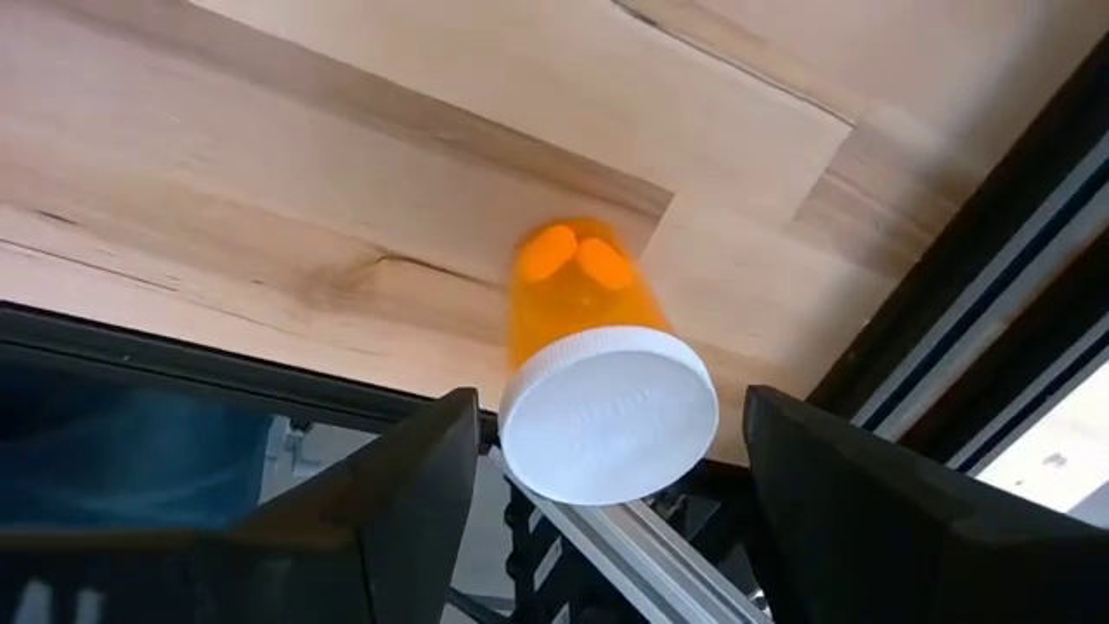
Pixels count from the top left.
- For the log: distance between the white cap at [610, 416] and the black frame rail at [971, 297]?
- 0.138 m
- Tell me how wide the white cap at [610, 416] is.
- 0.045 m
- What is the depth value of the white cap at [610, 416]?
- 0.114 m
